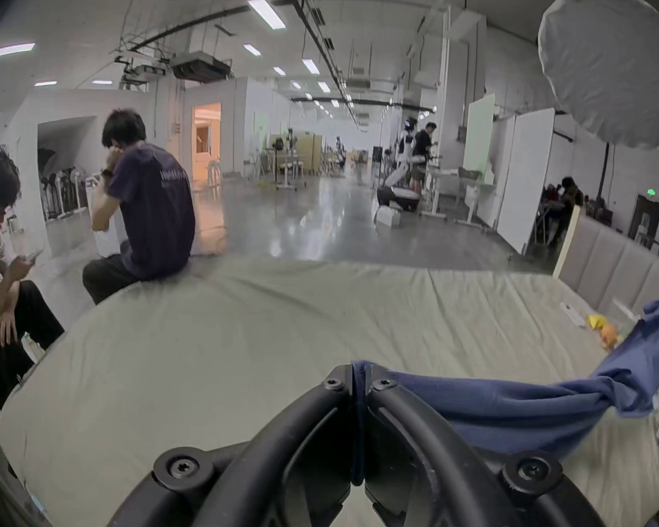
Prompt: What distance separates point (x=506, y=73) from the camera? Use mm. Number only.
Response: 4056

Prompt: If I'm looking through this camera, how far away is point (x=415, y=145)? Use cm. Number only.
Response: 346.5

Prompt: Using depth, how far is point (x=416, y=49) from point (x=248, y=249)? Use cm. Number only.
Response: 672.6

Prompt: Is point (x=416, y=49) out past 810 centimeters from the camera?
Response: no

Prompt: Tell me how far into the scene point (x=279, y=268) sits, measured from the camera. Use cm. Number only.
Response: 95.8

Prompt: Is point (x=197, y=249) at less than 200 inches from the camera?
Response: yes

